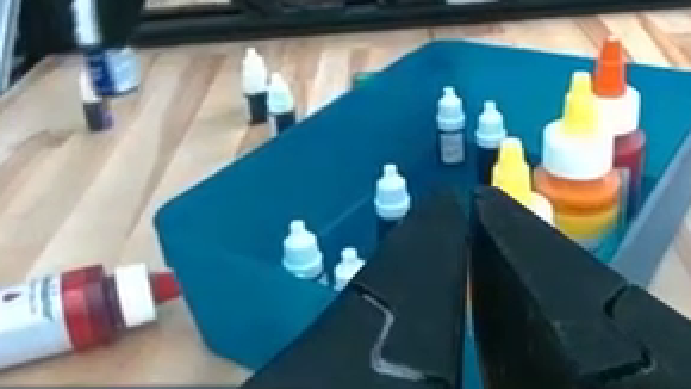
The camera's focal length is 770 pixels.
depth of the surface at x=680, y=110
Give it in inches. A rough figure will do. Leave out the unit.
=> 16
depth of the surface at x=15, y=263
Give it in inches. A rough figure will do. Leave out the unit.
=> 18
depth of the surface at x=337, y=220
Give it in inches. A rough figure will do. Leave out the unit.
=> 17
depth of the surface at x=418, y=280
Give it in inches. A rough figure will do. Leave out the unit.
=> 3
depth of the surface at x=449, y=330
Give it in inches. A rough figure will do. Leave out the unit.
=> 3
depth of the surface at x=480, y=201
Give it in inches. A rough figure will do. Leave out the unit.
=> 4
